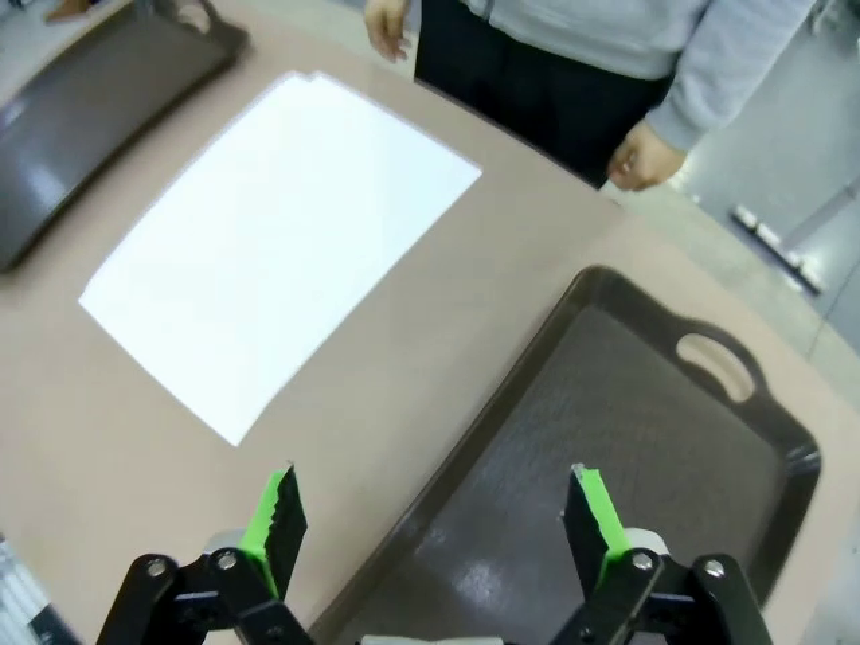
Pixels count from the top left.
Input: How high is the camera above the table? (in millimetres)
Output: 344
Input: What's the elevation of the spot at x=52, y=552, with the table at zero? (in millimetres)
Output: 0
